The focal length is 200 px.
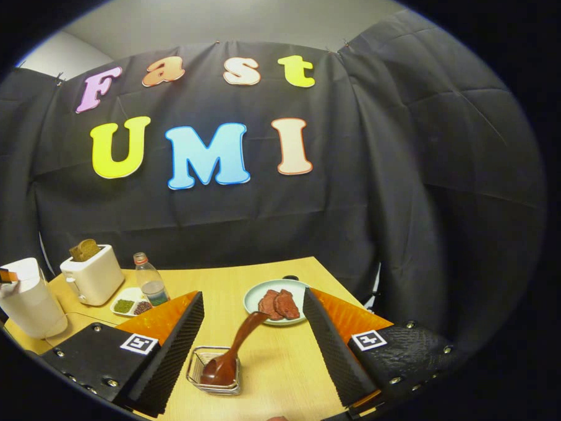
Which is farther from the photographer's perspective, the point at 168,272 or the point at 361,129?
the point at 361,129

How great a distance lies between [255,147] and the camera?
0.865m

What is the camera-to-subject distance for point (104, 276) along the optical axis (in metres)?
0.423

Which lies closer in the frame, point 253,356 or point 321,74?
point 253,356

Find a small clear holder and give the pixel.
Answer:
(213,375)

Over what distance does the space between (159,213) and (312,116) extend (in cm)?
91.9

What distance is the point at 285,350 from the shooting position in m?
0.315

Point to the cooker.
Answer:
(26, 303)

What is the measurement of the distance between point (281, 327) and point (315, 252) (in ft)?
1.967

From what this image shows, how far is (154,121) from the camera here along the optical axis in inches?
27.85

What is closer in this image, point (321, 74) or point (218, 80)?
point (218, 80)

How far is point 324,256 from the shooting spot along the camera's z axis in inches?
38.18

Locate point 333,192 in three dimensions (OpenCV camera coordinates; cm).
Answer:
(26.0, -10.0, 95.9)

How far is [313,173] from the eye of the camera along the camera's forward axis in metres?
0.936

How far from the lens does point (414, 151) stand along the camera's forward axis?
27.29 inches

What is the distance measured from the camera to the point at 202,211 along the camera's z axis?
0.825 meters

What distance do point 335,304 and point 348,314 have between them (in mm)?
16

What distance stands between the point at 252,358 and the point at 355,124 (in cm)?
116.2

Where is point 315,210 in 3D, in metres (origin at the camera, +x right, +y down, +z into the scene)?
(0.166, 0.002, 0.949)
